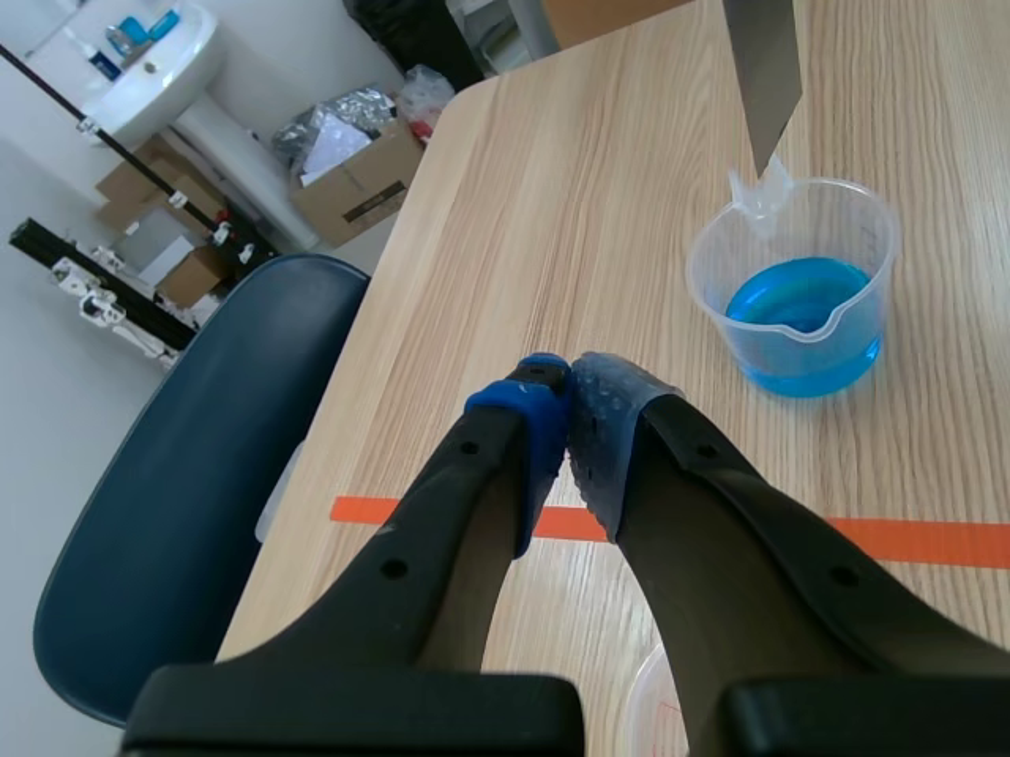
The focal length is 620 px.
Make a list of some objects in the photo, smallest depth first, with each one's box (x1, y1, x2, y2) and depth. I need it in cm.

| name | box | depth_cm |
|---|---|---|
| clear plastic container | [622, 645, 688, 757] | 29.3 |
| clear plastic measuring cup | [686, 158, 901, 397] | 34.8 |
| dark blue chair | [33, 255, 369, 725] | 51.6 |
| black metal pole | [9, 219, 196, 350] | 146.3 |
| white pedestal sink | [82, 3, 320, 251] | 183.4 |
| blue bottle | [80, 43, 122, 82] | 198.8 |
| cardboard box | [158, 246, 230, 308] | 208.2 |
| clear plastic bag | [398, 65, 454, 144] | 216.1 |
| cardboard box | [96, 136, 226, 237] | 216.8 |
| clear plastic bag | [271, 87, 396, 175] | 217.7 |
| cardboard box | [292, 121, 423, 246] | 218.9 |
| black trash bin | [344, 0, 484, 91] | 219.9 |

